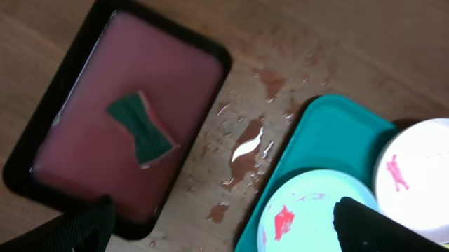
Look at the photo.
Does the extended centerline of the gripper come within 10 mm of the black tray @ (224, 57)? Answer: no
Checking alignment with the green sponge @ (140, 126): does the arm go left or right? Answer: left
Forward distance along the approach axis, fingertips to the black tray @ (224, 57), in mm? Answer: 248
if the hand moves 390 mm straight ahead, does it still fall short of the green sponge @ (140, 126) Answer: no
